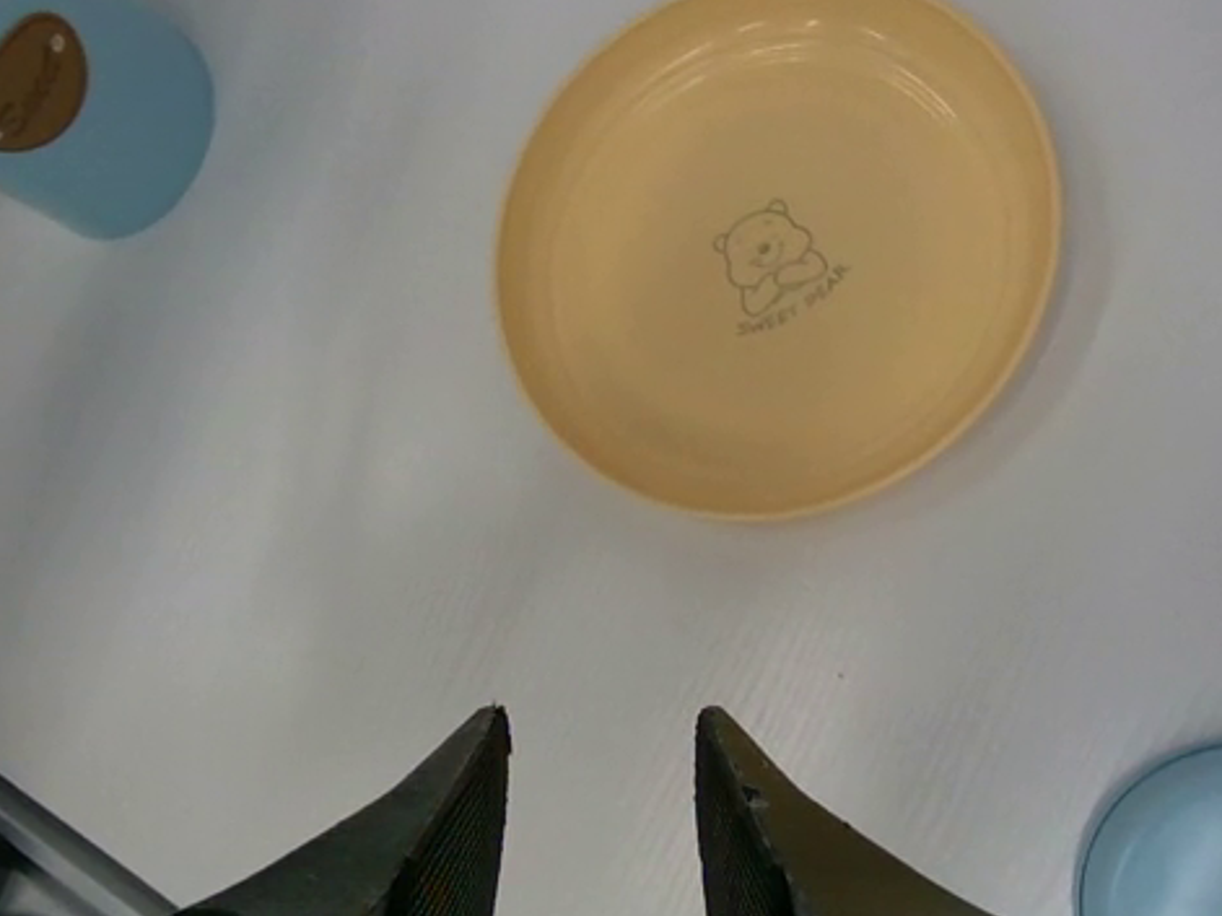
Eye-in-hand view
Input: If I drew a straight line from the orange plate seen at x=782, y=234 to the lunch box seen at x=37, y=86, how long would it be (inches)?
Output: 11.3 inches
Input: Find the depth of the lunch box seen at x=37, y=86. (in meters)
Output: 0.380 meters
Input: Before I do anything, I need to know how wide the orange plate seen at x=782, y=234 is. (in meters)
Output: 0.196 meters
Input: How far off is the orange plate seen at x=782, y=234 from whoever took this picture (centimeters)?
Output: 37.1 centimeters
